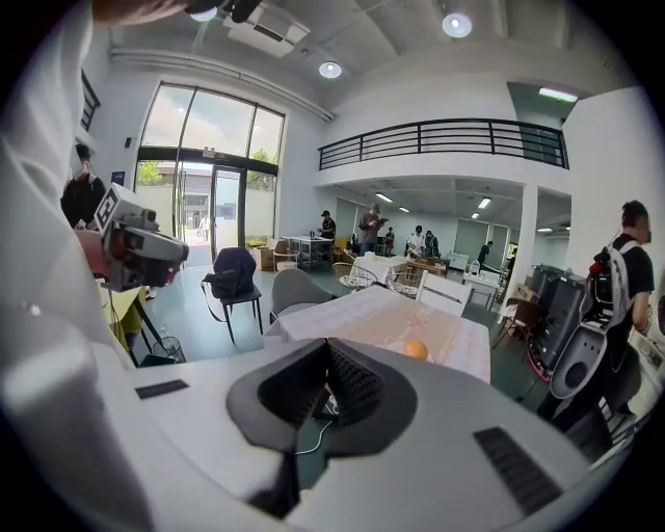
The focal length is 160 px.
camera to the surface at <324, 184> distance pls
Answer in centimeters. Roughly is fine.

454 cm.

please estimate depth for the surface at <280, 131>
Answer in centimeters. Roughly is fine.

378 cm.

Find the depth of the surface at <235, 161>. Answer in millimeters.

3155 mm.

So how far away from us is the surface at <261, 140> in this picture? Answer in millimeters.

3496 mm.

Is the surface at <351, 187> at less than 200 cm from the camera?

No.

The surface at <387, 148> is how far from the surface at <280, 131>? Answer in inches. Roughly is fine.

125 in.

